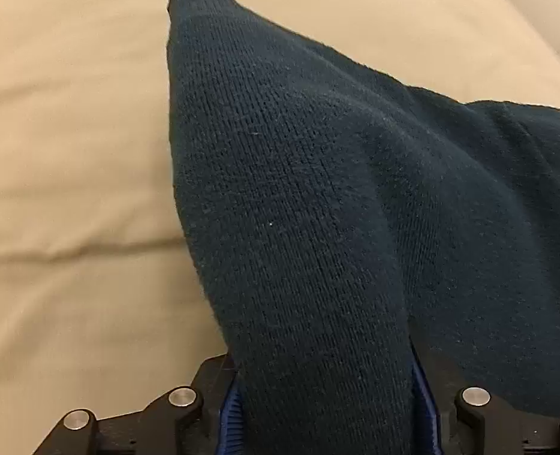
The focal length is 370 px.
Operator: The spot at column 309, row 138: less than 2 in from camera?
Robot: nope
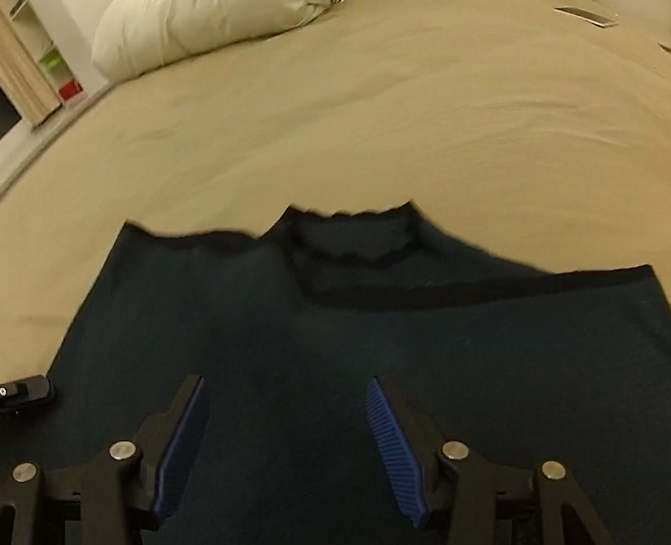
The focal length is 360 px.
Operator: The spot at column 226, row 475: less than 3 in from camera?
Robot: nope
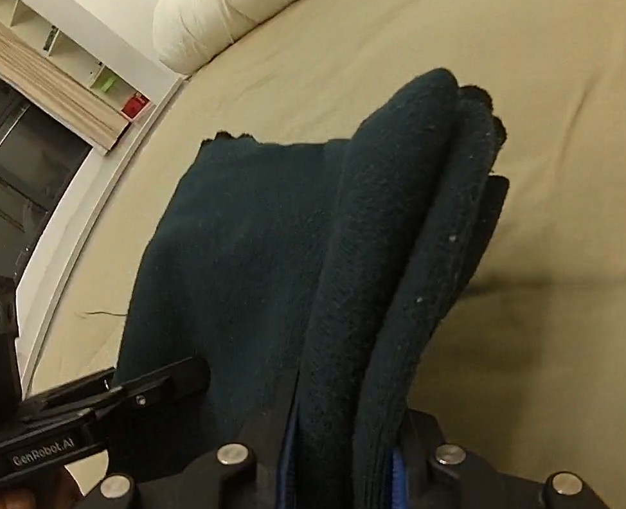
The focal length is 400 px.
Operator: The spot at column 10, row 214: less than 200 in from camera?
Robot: yep
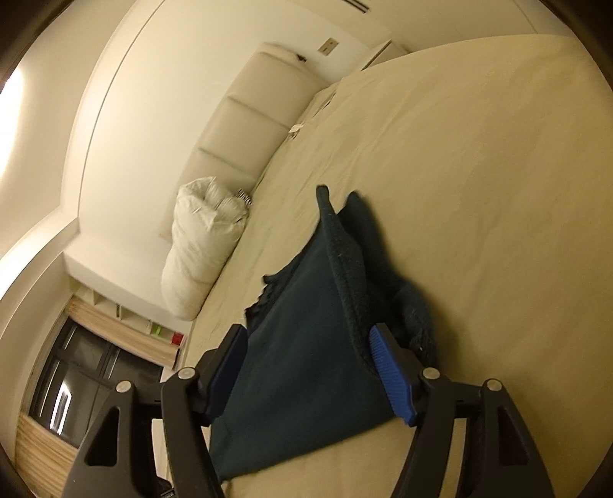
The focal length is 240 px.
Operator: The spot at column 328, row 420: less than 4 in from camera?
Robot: nope
